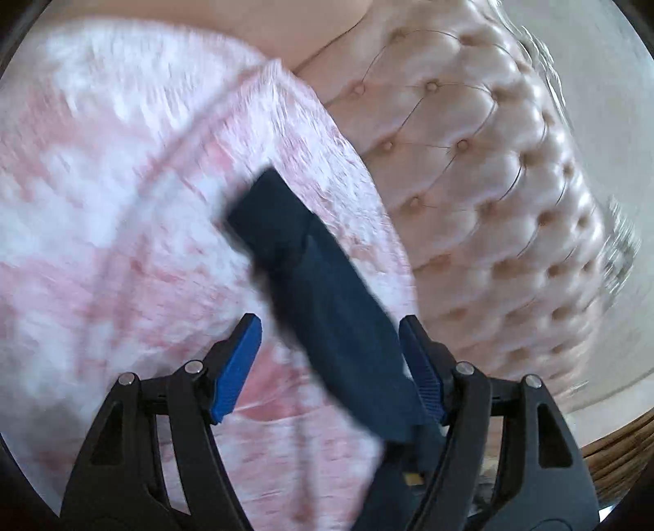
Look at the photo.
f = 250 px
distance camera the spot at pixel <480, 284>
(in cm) around 50.8 cm
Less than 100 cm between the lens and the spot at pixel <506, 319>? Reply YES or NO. YES
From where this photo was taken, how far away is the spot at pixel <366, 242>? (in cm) around 36.5 cm
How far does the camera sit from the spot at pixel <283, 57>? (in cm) around 28.5 cm
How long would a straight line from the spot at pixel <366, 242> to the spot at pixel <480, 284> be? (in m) around 0.338 m
